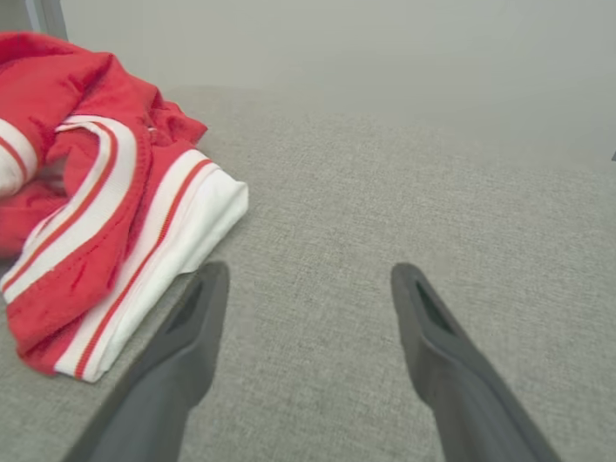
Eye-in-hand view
<question>Give me the range from the camera to the spot at (246, 79).</question>
<answer>Its depth is about 760 mm.</answer>
<question>depth check: the spot at (80, 127) beyond the spot at (335, 417)?</question>
<answer>Yep.</answer>
<question>Give me the depth of the spot at (86, 4).</question>
<answer>Approximately 787 mm.</answer>
<question>Depth estimate for the spot at (326, 446), please.</question>
<answer>About 148 mm.</answer>
<question>distance camera the spot at (403, 218)</question>
<answer>That's 257 mm.</answer>
<question>Depth estimate for the spot at (267, 23), please.</question>
<answer>It's roughly 696 mm from the lens.</answer>
